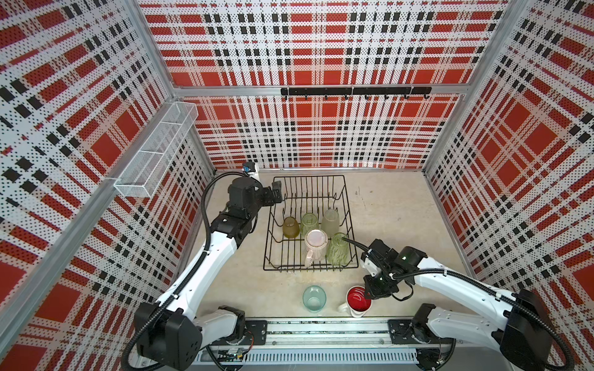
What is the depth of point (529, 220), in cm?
69.2
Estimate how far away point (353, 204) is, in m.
1.094
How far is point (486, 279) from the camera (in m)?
0.868
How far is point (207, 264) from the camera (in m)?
0.465
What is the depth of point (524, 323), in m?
0.396
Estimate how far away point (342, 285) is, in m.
0.861
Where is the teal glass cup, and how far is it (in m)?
(314, 297), 0.816 m
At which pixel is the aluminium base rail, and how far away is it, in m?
(337, 344), 0.736 m
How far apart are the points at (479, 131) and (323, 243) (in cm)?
75.6
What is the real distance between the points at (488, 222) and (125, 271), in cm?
125.1
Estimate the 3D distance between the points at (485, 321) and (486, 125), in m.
0.700
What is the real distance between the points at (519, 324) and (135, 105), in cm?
112.2
